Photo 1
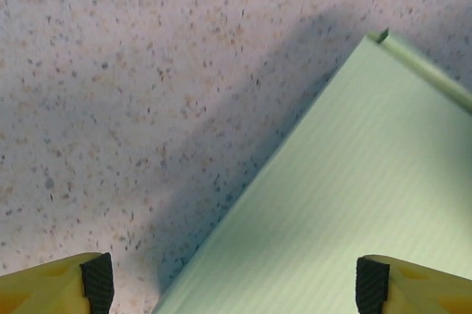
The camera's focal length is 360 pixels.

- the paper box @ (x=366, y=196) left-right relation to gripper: Right.
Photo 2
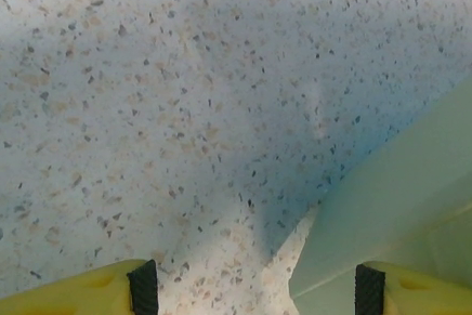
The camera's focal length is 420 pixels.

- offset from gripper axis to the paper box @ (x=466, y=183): 3.9 centimeters right, then 2.8 centimeters up.
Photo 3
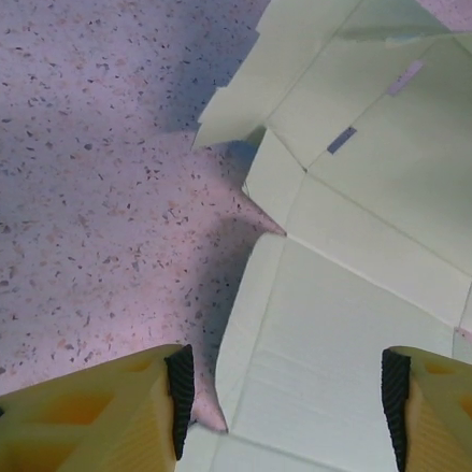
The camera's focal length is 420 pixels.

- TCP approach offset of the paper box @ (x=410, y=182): 15.2 centimeters.
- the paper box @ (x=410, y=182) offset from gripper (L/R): 6.9 centimeters right.
